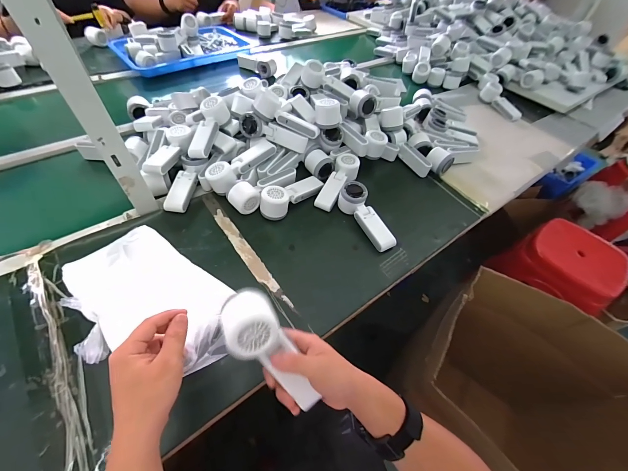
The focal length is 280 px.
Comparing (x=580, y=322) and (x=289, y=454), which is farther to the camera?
(x=580, y=322)

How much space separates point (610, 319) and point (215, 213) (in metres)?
1.471

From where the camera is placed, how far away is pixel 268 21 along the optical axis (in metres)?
1.275

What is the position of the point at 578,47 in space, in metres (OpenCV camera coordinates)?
(1.004, -0.713, 1.053)

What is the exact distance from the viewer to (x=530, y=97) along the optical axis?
1.009 m

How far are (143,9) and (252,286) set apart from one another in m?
1.620

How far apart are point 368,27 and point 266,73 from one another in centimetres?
77.1

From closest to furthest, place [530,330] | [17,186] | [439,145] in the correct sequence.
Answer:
[439,145] → [530,330] → [17,186]

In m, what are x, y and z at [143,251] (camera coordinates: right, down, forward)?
(-0.293, 0.027, 0.478)

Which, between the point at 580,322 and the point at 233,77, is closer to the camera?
the point at 580,322

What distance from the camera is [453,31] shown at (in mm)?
1107

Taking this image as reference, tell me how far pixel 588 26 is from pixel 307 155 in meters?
1.331

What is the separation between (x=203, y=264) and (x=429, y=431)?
43.7 cm

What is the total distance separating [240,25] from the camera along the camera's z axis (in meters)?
1.325

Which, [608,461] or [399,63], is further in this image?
[399,63]

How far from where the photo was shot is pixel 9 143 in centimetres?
154.6

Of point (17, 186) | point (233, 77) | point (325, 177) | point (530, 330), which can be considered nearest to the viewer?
point (325, 177)

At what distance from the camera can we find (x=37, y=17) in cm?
31.9

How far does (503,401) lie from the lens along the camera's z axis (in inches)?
40.89

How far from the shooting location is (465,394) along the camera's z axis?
1.144m

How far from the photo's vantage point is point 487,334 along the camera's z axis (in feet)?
3.274

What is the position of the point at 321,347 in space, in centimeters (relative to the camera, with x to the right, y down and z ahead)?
(1.0, 14.2, 35.5)

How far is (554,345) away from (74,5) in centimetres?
222.0
